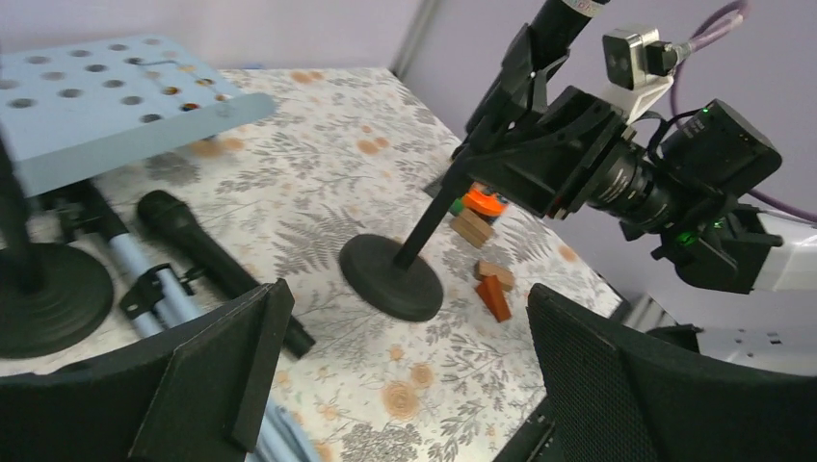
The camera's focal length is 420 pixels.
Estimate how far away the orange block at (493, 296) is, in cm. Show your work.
Actual size ≈ 6.5 cm
Opposite edges: (484, 278), (505, 320)
Apparent size = √((505 - 484)² + (320 - 278)²) = 47 px
Depth = focal length × actual size / apparent size = 420 × 6.5 / 47 = 58.1 cm
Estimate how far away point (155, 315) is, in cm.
36.8
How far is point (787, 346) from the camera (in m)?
0.41
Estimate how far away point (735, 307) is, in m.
0.70
